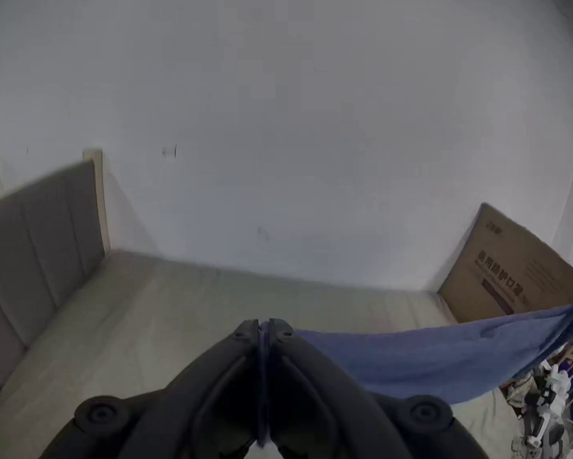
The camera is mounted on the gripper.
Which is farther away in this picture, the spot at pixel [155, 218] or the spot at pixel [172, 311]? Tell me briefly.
The spot at pixel [155, 218] is further away.

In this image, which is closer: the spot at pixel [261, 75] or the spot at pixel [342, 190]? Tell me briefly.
The spot at pixel [261, 75], it seems.

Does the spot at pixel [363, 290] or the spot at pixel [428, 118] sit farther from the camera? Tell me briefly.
Farther: the spot at pixel [363, 290]

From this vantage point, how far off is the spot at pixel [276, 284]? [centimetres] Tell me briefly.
Somewhere near 78.1 centimetres.

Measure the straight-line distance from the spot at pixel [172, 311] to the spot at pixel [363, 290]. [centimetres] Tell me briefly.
They're about 69.0 centimetres apart.

